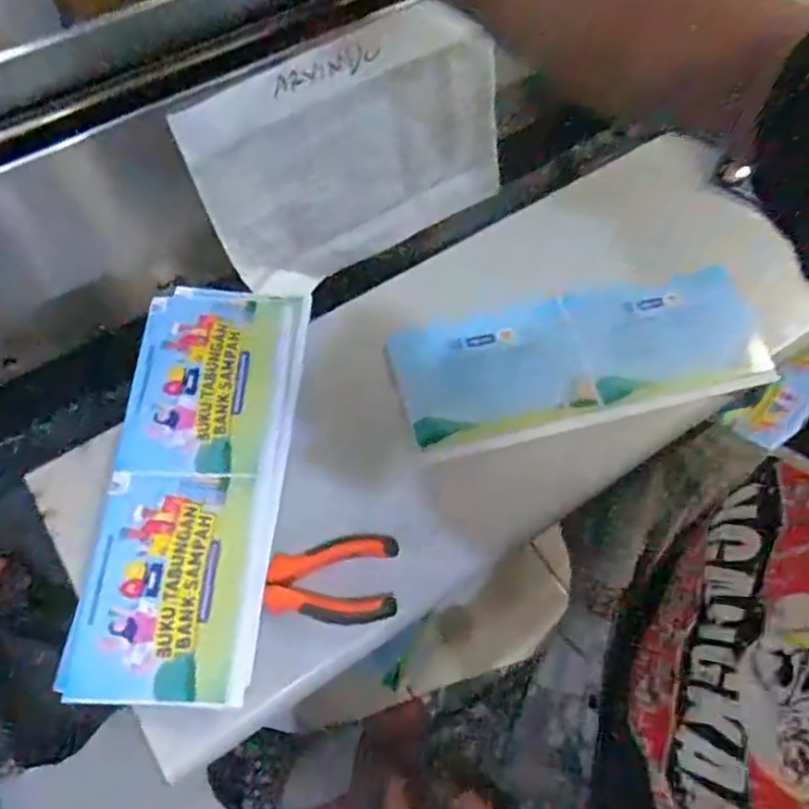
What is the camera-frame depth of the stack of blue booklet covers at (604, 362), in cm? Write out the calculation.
Opposite edges: (400, 399), (754, 320)
Physical size parallel to the image plane ≈ 30.0 cm
Apparent size = √((754 - 400)² + (399 - 320)²) = 363 px
Focal length ≈ 670 px
Depth = focal length × physical size / apparent size = 670 × 30.0 / 363 = 55.4 cm
